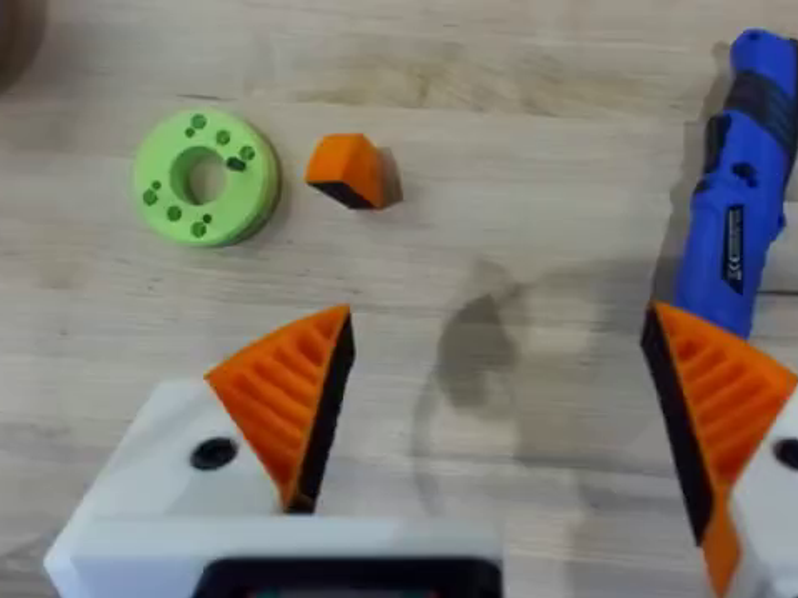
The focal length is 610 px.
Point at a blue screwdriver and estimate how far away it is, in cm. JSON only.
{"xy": [748, 185], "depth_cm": 35.3}
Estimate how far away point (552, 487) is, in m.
0.39
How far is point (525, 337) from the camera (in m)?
0.39
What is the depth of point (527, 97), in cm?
39.8
